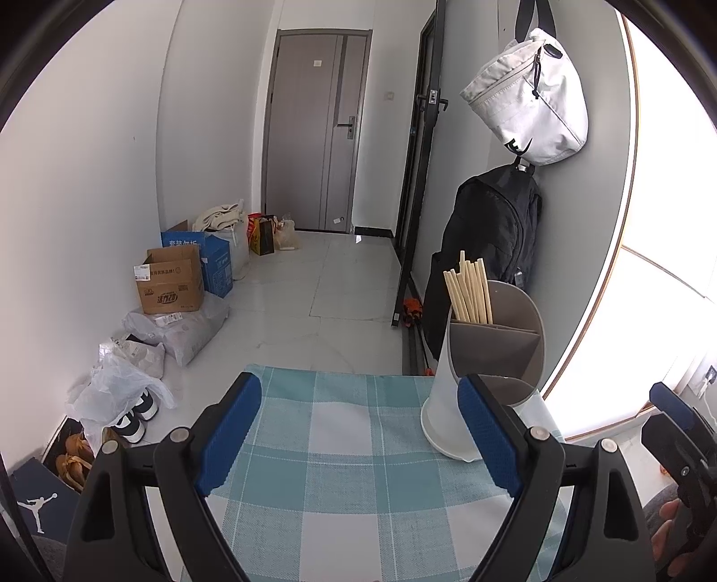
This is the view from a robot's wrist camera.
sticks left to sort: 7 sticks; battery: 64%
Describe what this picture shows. A gripper with blue pads reaches over a table with a checked cloth and a holder of wooden sticks, with bags, boxes and shoes along a hallway that leads to a closed door.
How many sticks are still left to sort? There are 7 sticks left to sort.
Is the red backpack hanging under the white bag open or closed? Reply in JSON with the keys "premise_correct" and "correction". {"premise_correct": false, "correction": "The backpack hanging under the white bag is black, not red."}
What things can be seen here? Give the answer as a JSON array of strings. ["checked tablecloth", "utensil holder", "wooden sticks", "white bag", "black backpack", "cardboard box", "blue box", "plastic bags", "shoes", "door", "gripper jaws"]
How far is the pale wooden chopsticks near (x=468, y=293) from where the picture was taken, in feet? 0.9 feet
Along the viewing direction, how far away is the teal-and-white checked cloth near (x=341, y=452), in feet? 0.9 feet
